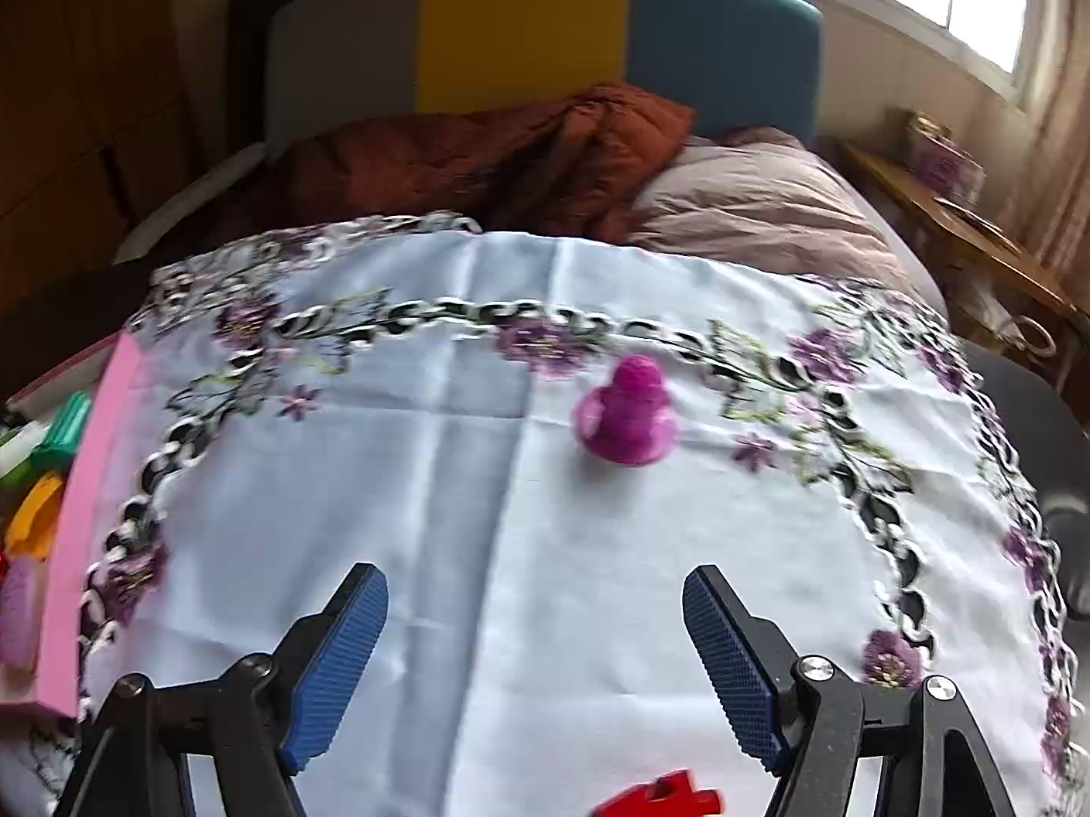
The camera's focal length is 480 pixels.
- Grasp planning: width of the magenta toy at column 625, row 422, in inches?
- 2.0 inches
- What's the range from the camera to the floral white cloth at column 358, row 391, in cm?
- 26.7 centimeters
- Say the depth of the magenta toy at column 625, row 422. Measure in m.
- 0.239 meters
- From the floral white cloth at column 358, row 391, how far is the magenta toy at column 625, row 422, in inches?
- 6.0 inches
